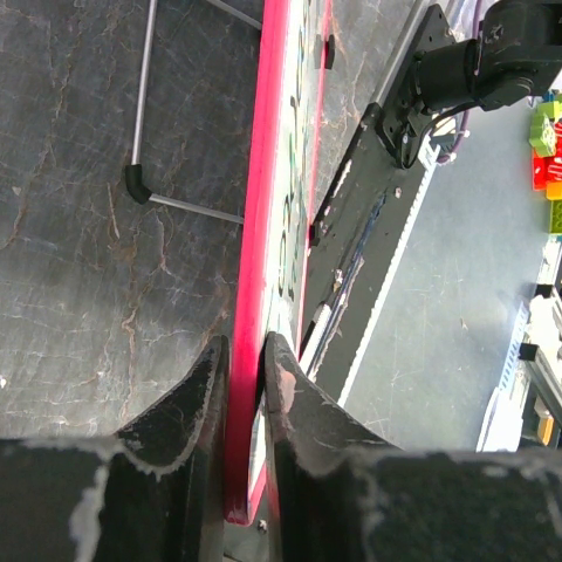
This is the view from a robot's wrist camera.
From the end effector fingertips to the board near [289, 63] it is 7.8 cm.
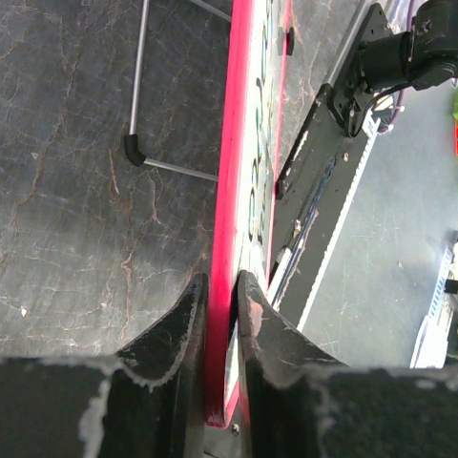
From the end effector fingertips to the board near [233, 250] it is 3.6 cm.
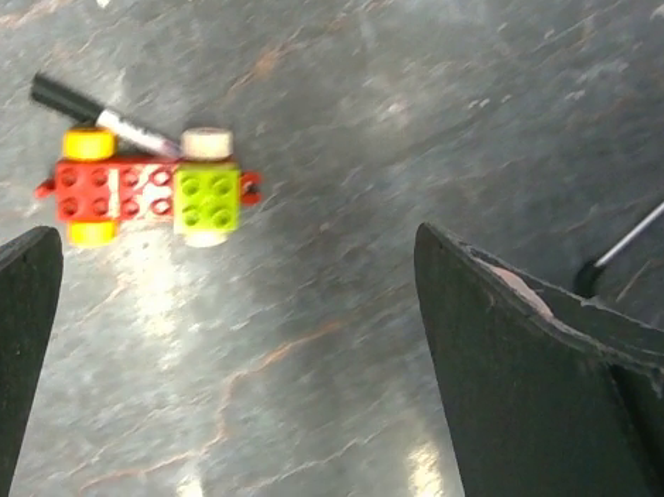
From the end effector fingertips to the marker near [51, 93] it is 21.8 cm.
